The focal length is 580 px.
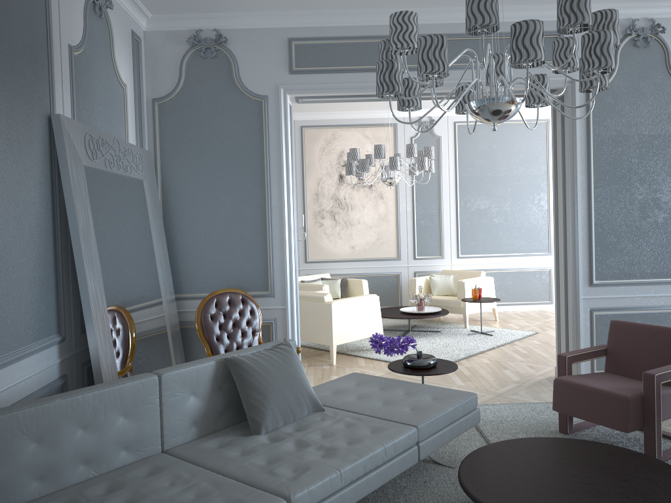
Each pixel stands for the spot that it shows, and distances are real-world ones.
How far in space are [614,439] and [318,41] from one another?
3.15 meters

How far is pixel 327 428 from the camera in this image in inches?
98.7

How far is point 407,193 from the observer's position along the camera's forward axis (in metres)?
7.82

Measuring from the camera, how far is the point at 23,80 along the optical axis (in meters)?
2.44

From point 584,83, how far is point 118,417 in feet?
7.58

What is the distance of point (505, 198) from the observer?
25.7 feet

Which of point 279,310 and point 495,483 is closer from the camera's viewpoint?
point 495,483

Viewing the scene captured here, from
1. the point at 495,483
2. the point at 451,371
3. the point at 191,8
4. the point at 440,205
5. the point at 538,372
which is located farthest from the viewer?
the point at 440,205

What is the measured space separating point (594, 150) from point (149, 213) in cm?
315

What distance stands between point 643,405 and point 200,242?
292 centimetres

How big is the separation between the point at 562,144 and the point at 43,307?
3566mm

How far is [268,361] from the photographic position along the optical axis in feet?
8.58

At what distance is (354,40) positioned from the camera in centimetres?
413

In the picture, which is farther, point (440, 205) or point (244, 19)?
point (440, 205)

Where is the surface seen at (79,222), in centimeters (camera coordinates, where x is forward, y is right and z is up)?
(268, -118, 9)

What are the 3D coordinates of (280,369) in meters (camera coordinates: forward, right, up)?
(2.62, -0.25, -0.58)

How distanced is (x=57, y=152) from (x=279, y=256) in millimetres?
1833

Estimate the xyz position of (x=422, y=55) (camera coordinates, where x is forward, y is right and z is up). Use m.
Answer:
(2.13, 0.32, 0.68)

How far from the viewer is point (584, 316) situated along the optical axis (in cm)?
423

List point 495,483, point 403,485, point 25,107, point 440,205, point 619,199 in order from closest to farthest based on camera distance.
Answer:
1. point 495,483
2. point 25,107
3. point 403,485
4. point 619,199
5. point 440,205

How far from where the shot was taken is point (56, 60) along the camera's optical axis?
2.74 m

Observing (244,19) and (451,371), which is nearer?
(451,371)

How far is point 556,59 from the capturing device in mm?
2645
